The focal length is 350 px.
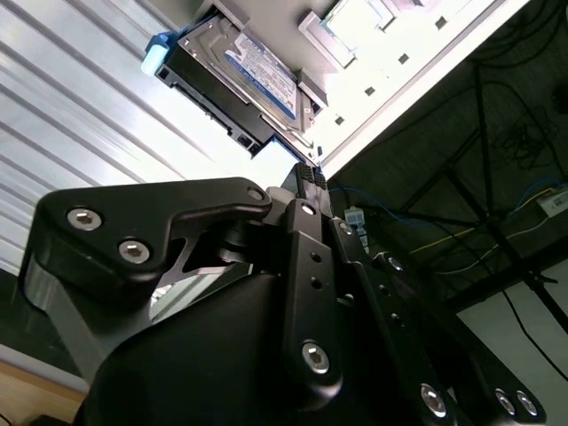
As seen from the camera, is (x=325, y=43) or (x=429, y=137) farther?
(x=429, y=137)

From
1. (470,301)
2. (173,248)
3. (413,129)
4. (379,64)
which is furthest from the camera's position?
(470,301)

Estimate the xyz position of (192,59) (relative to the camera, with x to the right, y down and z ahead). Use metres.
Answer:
(-0.046, -0.077, 0.176)

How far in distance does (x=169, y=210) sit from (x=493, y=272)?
177.1 centimetres

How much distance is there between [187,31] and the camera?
0.196 metres

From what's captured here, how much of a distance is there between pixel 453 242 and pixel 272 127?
4.857 ft

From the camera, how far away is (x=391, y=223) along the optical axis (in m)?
1.426

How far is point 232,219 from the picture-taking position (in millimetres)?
107

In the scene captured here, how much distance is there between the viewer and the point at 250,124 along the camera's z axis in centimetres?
19.5

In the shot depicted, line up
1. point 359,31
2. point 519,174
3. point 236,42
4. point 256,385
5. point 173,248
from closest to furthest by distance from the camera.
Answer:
point 256,385 < point 173,248 < point 236,42 < point 359,31 < point 519,174

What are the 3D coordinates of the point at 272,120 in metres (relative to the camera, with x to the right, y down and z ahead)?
(-0.006, -0.052, 0.198)

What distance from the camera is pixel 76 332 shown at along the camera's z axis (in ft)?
0.221

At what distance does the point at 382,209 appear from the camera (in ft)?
4.578

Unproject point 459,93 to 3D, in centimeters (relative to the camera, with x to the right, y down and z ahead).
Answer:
(57.9, -38.7, 114.3)

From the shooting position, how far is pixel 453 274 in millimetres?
1568

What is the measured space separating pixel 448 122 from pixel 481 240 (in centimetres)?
56.8

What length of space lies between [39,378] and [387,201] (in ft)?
3.899

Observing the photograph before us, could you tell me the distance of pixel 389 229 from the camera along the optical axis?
144.3cm

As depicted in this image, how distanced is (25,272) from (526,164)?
154.7cm

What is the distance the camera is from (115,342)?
66mm

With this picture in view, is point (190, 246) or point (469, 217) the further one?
point (469, 217)

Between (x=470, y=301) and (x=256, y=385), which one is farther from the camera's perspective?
(x=470, y=301)

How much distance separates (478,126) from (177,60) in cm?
127.3
